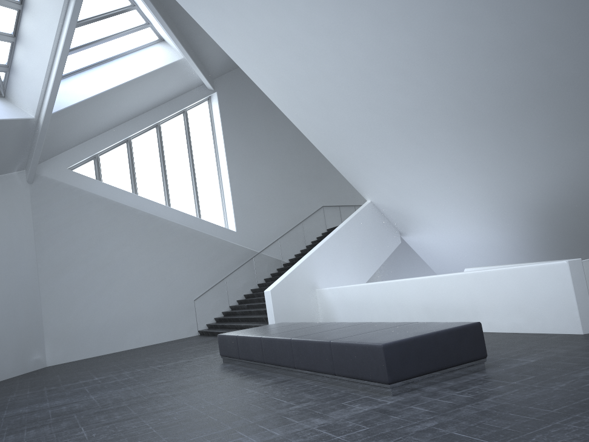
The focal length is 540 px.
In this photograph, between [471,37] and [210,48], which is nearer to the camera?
[471,37]

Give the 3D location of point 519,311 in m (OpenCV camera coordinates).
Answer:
(3.70, 1.49, 8.81)

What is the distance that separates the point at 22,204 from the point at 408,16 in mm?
12630

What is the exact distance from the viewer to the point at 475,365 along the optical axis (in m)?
6.41

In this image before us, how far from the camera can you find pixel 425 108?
11194mm

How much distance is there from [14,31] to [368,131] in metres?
9.33

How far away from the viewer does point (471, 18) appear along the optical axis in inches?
323

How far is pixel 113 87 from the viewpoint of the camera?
1709 cm

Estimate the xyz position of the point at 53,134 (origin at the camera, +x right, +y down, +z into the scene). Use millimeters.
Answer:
(-7341, -2634, 16361)

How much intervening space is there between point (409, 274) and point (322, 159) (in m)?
6.79

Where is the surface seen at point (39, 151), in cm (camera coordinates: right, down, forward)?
(-749, -204, 1577)

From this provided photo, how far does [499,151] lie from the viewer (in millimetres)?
11026

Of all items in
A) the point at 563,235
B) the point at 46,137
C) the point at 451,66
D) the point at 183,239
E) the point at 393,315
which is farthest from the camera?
the point at 183,239

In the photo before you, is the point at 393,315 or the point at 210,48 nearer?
the point at 393,315

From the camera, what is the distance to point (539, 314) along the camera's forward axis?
8.48 m

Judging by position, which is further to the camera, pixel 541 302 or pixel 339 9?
pixel 339 9

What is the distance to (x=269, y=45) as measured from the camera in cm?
1260

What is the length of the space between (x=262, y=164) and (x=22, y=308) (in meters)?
11.3

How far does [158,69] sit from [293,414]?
15315mm

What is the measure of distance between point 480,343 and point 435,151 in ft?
22.7

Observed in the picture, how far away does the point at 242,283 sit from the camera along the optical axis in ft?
69.8

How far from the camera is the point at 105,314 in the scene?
57.2 ft

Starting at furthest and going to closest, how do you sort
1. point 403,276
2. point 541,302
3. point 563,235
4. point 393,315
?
point 403,276 → point 563,235 → point 393,315 → point 541,302
